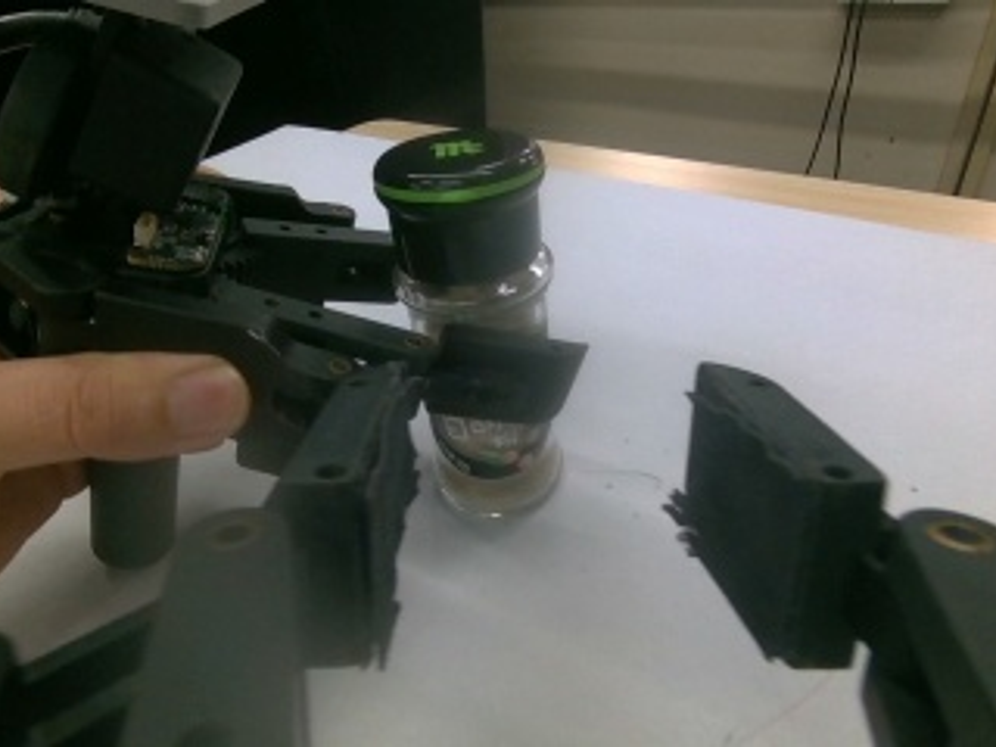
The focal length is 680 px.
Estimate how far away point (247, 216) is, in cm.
18.5
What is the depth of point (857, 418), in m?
0.229
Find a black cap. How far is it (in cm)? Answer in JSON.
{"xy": [455, 178], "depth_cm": 14.8}
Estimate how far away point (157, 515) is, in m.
0.187
